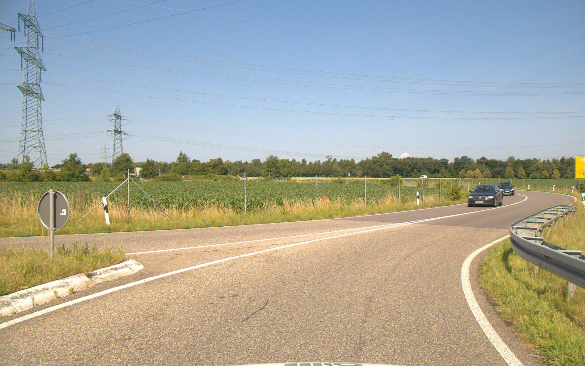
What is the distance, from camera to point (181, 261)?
9.53 m

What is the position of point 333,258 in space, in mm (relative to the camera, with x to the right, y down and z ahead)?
(750, 1541, 10182)

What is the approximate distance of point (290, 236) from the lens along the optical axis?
14117 millimetres

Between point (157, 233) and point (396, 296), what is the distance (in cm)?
995

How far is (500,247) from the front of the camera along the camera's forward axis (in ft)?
36.4

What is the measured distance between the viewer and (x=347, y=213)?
24125mm

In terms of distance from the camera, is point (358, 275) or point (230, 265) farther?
point (230, 265)

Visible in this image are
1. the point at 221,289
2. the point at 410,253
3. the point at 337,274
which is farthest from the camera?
the point at 410,253

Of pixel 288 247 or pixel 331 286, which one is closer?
pixel 331 286

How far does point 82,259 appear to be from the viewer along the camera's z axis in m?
7.71

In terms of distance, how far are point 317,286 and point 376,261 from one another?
9.89ft

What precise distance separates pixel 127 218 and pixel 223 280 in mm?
10596

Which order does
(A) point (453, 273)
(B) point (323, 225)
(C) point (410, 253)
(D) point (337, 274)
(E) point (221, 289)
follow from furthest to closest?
(B) point (323, 225) → (C) point (410, 253) → (A) point (453, 273) → (D) point (337, 274) → (E) point (221, 289)

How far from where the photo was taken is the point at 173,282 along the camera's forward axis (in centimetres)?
747

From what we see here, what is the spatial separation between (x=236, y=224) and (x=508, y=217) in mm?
12691

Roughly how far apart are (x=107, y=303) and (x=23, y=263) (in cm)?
165

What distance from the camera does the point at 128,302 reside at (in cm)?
621

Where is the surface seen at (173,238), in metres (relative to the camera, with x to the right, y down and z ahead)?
(-3.39, 1.53, 13.49)

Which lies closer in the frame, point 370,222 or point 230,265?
point 230,265

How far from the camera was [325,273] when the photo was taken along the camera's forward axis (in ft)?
27.6

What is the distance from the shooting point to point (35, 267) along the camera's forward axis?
6.77 metres

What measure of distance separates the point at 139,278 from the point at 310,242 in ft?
19.5

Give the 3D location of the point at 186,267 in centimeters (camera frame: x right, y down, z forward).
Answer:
(-197, 148, 873)
